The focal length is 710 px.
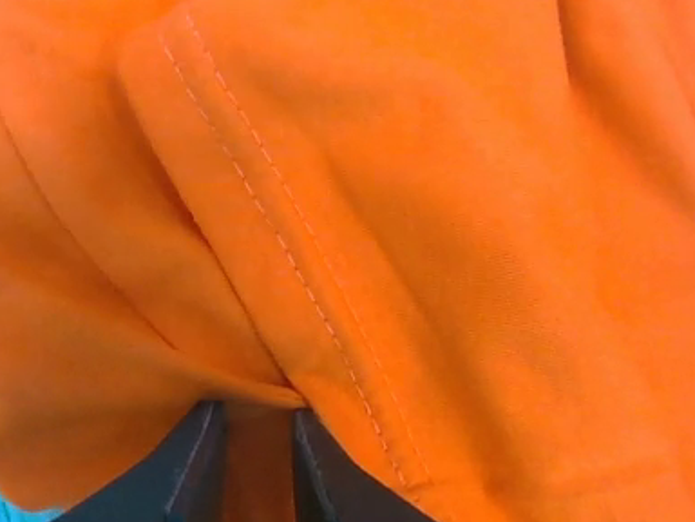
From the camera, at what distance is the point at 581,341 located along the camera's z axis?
151mm

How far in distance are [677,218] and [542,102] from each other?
0.040 meters

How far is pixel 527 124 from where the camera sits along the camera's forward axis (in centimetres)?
15.1

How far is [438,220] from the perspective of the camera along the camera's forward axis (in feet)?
0.468

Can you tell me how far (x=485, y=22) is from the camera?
5.83 inches

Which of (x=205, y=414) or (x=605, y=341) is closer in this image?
(x=205, y=414)

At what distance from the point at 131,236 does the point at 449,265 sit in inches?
2.45

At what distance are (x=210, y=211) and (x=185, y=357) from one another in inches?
1.13

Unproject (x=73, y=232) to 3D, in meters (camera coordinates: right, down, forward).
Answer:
(-0.052, -0.006, 0.132)

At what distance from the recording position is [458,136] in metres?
0.143

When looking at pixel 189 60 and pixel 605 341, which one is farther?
pixel 605 341

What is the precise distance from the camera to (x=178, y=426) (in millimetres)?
123

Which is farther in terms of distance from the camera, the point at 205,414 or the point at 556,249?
the point at 556,249

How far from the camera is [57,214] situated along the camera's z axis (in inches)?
5.15

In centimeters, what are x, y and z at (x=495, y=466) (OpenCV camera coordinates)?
(3.0, 4.2, 14.6)

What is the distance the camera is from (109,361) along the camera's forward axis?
0.130 m

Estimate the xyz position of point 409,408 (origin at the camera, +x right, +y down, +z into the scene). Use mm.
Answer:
(12, 29, 142)

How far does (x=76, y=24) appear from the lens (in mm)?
134

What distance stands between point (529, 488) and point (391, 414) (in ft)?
0.110

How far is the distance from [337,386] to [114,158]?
61mm

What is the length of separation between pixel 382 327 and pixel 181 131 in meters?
0.054
